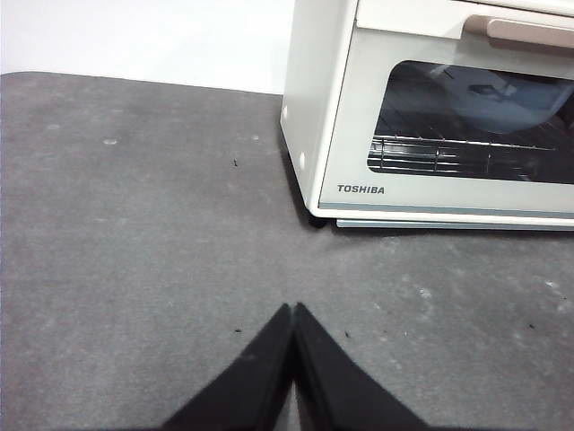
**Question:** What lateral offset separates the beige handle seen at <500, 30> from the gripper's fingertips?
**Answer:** Right: 12.6 cm

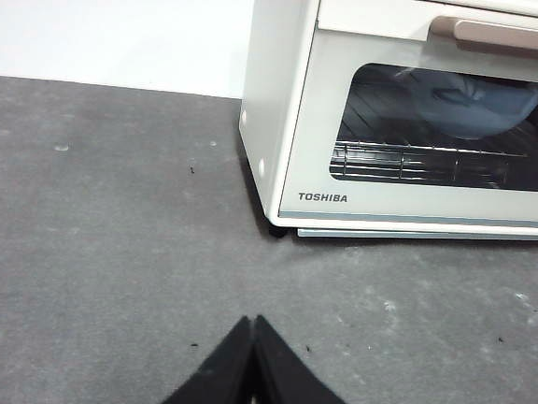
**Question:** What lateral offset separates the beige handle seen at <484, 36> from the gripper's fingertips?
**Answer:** Right: 13.7 cm

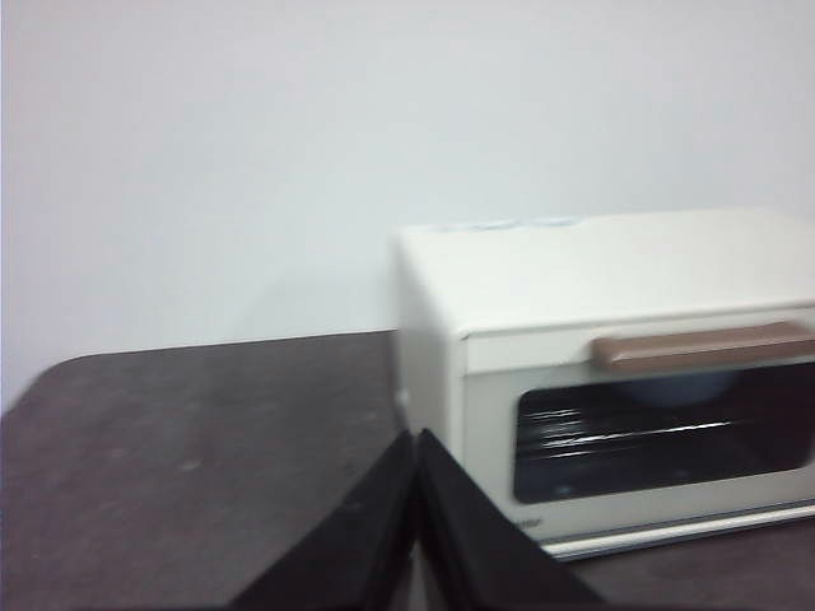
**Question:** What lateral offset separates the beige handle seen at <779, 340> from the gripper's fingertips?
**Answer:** Right: 20.0 cm

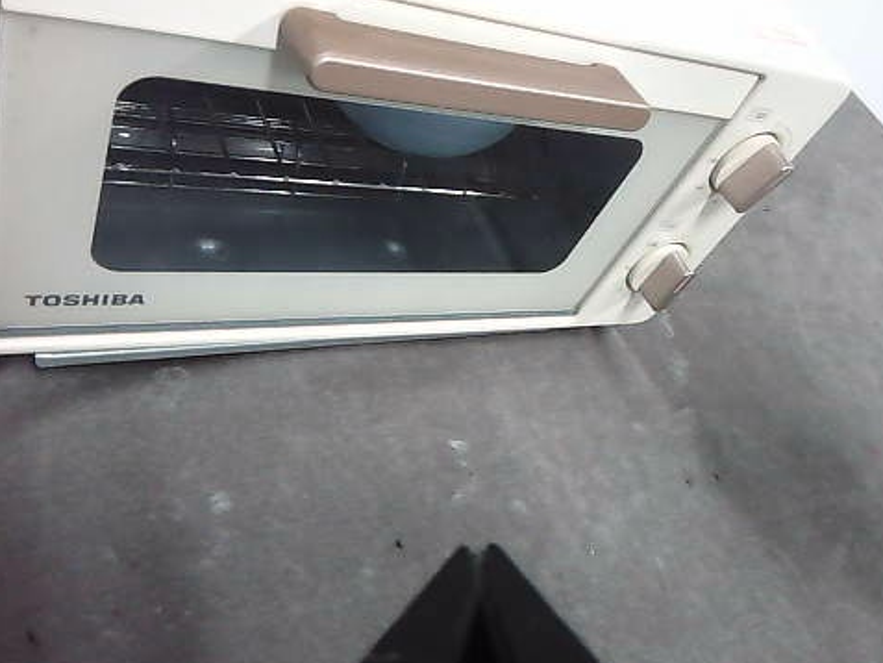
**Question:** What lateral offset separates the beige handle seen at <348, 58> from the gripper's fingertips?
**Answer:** Left: 3.9 cm

